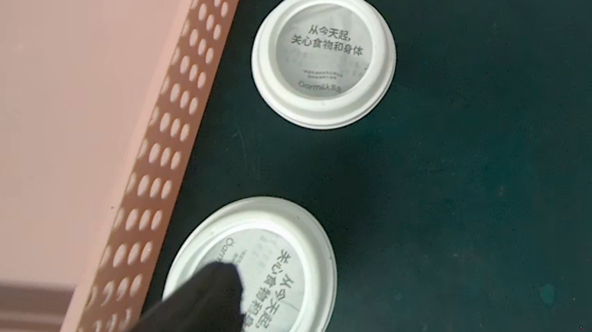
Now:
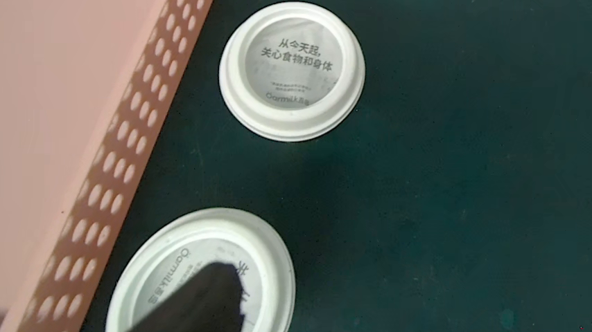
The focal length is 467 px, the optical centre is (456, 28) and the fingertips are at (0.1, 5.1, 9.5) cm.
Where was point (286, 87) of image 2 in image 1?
[318, 74]
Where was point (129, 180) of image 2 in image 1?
[177, 166]
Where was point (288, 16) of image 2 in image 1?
[315, 3]
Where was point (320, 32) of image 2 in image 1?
[349, 16]
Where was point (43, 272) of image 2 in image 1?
[100, 261]
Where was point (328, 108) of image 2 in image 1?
[360, 95]
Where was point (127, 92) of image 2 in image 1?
[165, 85]
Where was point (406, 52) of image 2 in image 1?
[437, 28]
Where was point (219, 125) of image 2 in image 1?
[257, 109]
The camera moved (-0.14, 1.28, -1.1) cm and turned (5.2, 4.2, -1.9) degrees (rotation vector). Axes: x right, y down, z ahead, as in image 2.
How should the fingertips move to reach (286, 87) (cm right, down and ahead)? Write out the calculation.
Same point in image 1: (318, 74)
Lens distortion: small
Without the rotation = (318, 74) rotated by (-5.2, -4.2, 1.9) degrees = (276, 114)
Parallax in y = 114 - 87 = 27 px
Pixels from centre = 114 - 28 = 86 px
Depth = (focal length * move down - pixels from centre * move ahead) / parallax = (467 * 1.28 - 86 * (-1.1)) / 27 = (597.76 - (-94.6)) / 27 = 692.36 / 27 = 25.6 cm
Right of the camera ≈ -9.4 cm
Down from the camera ≈ 3.1 cm
From the fingertips = (right, down, depth) - fingertips = (-9.4, 3.1, 25.6) - (0.1, 5.1, 9.5) = (-9.5, -2.0, 16.1) cm
Between the fingers? no
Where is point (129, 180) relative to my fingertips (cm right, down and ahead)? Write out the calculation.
Same point in image 1: (177, 166)
Lens distortion: small
Without the rotation = (177, 166) rotated by (-5.2, -4.2, 1.9) degrees = (113, 211)
Parallax in y = 211 - 180 = 31 px
Pixels from centre = 211 - 28 = 183 px
Depth = (focal length * move down - pixels from centre * move ahead) / parallax = (467 * 1.28 - 183 * (-1.1)) / 31 = (597.76 - (-201.3)) / 31 = 799.06 / 31 = 25.8 cm
Right of the camera ≈ -18.2 cm
Down from the camera ≈ 7.9 cm
From the fingertips = (right, down, depth) - fingertips = (-18.2, 7.9, 25.8) - (0.1, 5.1, 9.5) = (-18.3, 2.8, 16.3) cm
Between the fingers? no
